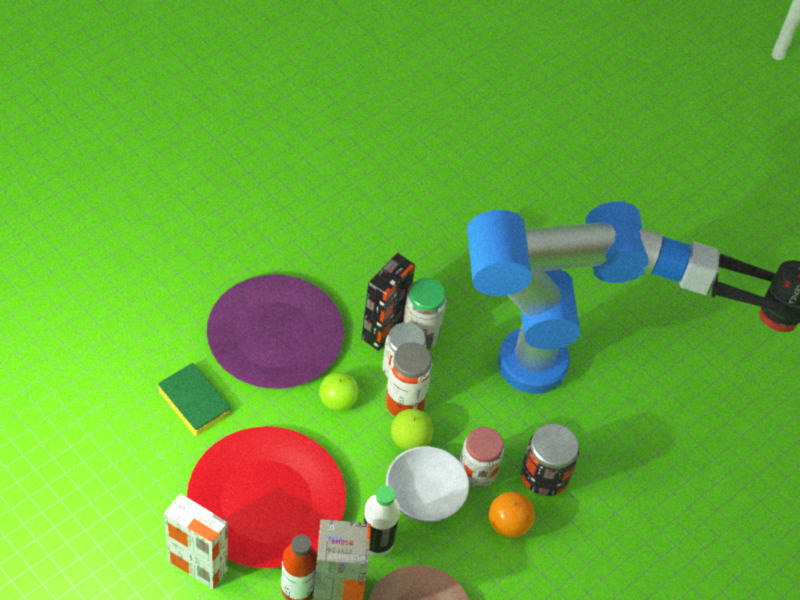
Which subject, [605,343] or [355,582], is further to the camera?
[605,343]

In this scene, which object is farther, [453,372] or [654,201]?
[654,201]

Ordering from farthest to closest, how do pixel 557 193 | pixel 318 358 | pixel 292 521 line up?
pixel 557 193
pixel 318 358
pixel 292 521

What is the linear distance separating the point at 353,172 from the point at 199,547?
90.8cm

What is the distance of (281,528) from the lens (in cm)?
262.9

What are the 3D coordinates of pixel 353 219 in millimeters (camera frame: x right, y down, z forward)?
(-88, -153, 3010)

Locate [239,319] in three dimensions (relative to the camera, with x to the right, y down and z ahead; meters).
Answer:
(-0.289, 0.035, 2.855)

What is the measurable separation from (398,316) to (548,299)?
315 mm

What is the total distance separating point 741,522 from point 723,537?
4.6cm

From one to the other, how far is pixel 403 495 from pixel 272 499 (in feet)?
0.726

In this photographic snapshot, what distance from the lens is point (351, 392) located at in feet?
8.961

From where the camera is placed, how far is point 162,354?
9.199 feet

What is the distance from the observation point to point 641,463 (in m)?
2.764

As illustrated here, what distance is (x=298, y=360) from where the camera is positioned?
2817 millimetres

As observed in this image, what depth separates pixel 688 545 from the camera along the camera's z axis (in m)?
2.682

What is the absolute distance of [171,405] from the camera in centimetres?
273.7

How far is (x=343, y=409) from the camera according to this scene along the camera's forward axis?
9.001ft

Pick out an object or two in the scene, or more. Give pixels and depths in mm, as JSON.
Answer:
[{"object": "bowl", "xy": [428, 483], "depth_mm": 2700}, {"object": "plate", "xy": [268, 491], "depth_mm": 2665}]
